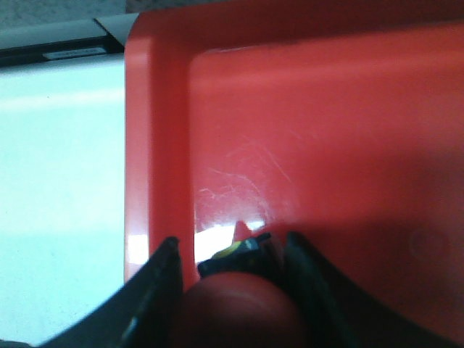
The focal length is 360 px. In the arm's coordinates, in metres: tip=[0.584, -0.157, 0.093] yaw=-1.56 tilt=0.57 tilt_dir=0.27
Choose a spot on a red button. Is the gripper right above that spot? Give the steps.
Red button: pixel (243, 311)
Spot straight below the gripper: (238, 263)
Gap right in the picture ≈ 0.005 m
Gap up in the picture ≈ -0.010 m
Picture right, in the arm's axes = (cos(yaw), sin(yaw)) = (cos(-1.56), sin(-1.56)) = (0.011, -1.000)
Picture up, in the arm's axes = (-sin(yaw), cos(yaw)) = (1.000, 0.011)
Move = gap right × picture right + gap up × picture up = 0.005 × (0.011, -1.000) + (-0.010) × (1.000, 0.011) = (-0.010, -0.005) m
New position = tip + move = (0.584, -0.157) + (-0.010, -0.005) = (0.574, -0.162) m
Distance to move = √((-0.010)² + (-0.005)²) = 0.011 m
Lined up (within 0.02 m)? 0.011 < 0.02, so yes
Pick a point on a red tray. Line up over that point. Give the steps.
Red tray: pixel (326, 146)
Spot straight below the gripper: (238, 263)
Gap right in the picture ≈ 0.037 m
Gap up in the picture ≈ 0.053 m
Picture right, in the arm's axes = (cos(yaw), sin(yaw)) = (cos(-1.56), sin(-1.56)) = (0.011, -1.000)
Picture up, in the arm's axes = (-sin(yaw), cos(yaw)) = (1.000, 0.011)
Move = gap right × picture right + gap up × picture up = 0.037 × (0.011, -1.000) + 0.053 × (1.000, 0.011) = (0.053, -0.036) m
New position = tip + move = (0.584, -0.157) + (0.053, -0.036) = (0.637, -0.193) m
Distance to move = √(0.053² + (-0.036)²) = 0.064 m
Already lined up (within 0.02 m)? 0.064 ≥ 0.02, so no
